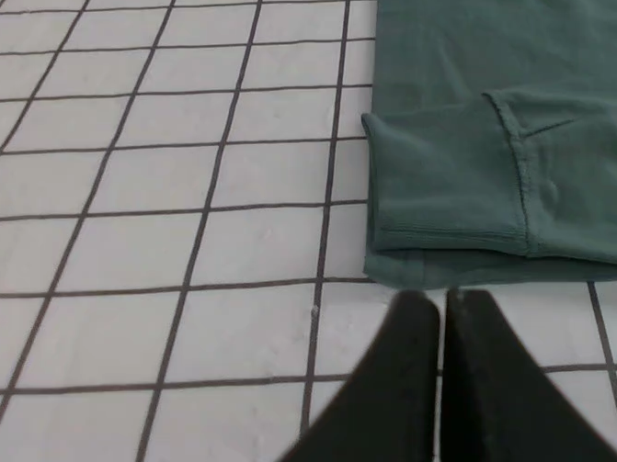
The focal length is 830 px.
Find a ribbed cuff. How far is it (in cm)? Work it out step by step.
Pixel: (446, 189)
Endpoints: (371, 181), (519, 175)
Size in the image = √((519 - 371)² + (181 - 175)²) = 148 px
Physical size ≈ 5.9 cm
Depth = focal length × physical size / size in the image = 830 × 5.9 / 148 = 33.1 cm
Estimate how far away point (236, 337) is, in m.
0.274
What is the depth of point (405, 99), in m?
0.373
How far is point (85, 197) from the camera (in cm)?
33.0
